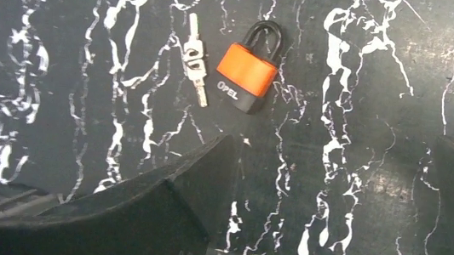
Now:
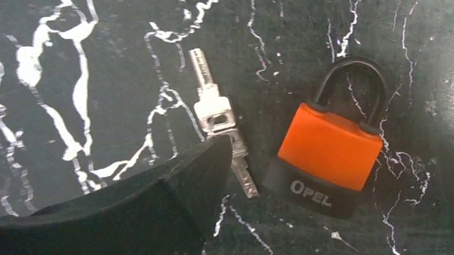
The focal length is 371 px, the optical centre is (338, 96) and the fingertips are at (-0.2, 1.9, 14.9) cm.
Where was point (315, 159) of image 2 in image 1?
[234, 70]
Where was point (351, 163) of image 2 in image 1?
[255, 77]
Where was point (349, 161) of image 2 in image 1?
[254, 75]
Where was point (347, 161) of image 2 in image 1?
[253, 75]
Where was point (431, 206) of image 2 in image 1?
[305, 125]
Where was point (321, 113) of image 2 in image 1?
[245, 48]
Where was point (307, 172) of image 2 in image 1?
[228, 78]
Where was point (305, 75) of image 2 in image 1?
[244, 33]
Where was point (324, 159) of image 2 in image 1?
[238, 71]
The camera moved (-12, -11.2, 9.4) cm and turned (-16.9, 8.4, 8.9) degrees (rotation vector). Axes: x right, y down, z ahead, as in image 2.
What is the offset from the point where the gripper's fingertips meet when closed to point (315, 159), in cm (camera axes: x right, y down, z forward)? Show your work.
In image 1: (234, 70)
Lens distortion: small
Corrected for the turn = (234, 70) rotated by (16.9, -8.4, -8.9) degrees = (151, -27)
Disparity in y = -27 - 159 = -186 px
Pixels from centre = -27 - 96 = -123 px
Depth = (focal length * move down - pixels from centre * move ahead) / disparity = (371 * (-11.2) - (-123) * 9.4) / (-186) = (-4155.2 - (-1156.2)) / (-186) = -2999 / (-186) = 16.1 cm
Right of the camera = (x - centre x) * depth / focal length = (315 - 338) * 16.1 / 371 = -1.0 cm
Down from the camera = (y - centre y) * depth / focal length = (159 - 96) * 16.1 / 371 = 2.7 cm
Offset = (right, down, depth) - fingertips = (-1.0, 2.7, 16.1) - (-0.2, 1.9, 14.9) = (-0.8, 0.8, 1.2) cm
Between the fingers? maybe
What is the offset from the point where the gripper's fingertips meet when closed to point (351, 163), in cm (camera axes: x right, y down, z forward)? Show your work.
In image 1: (255, 77)
Lens distortion: small
Corrected for the turn = (255, 77) rotated by (16.9, -8.4, -8.9) degrees = (177, -22)
Disparity in y = -22 - 163 = -185 px
Pixels from centre = -22 - 96 = -118 px
Depth = (focal length * move down - pixels from centre * move ahead) / disparity = (371 * (-11.2) - (-118) * 9.4) / (-185) = (-4155.2 - (-1109.2)) / (-185) = -3046 / (-185) = 16.5 cm
Right of the camera = (x - centre x) * depth / focal length = (351 - 338) * 16.5 / 371 = 0.6 cm
Down from the camera = (y - centre y) * depth / focal length = (163 - 96) * 16.5 / 371 = 3.0 cm
Offset = (right, down, depth) - fingertips = (0.6, 3.0, 16.5) - (-0.2, 1.9, 14.9) = (0.8, 1.1, 1.6) cm
Between the fingers? no
